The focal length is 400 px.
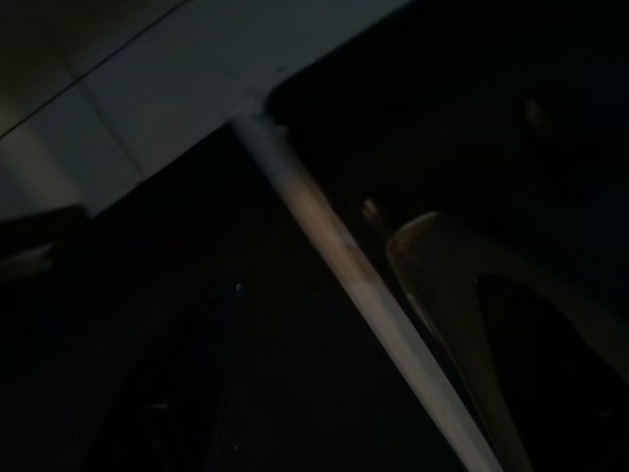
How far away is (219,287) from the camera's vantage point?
96 millimetres

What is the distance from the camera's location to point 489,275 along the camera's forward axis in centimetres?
10.4

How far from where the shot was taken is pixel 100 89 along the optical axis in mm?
630
